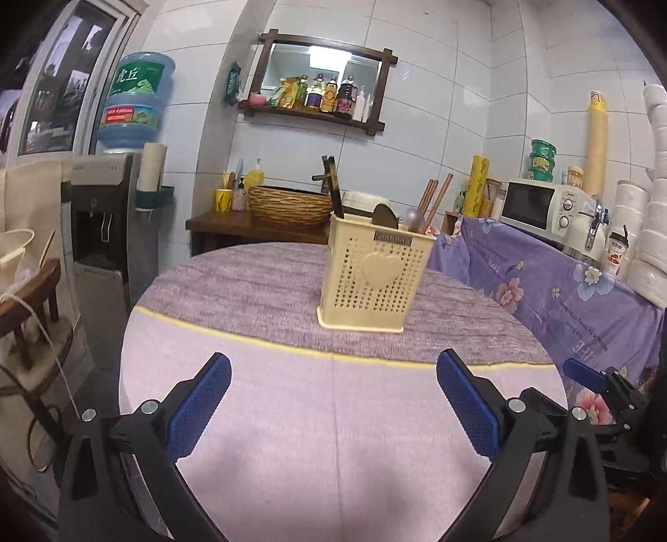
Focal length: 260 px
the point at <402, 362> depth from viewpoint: 315mm.
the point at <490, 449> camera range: 55mm.
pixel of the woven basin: <288, 204>
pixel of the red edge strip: Red edge strip not visible.
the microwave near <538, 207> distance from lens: 809mm.
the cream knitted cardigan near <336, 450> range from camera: Not visible.
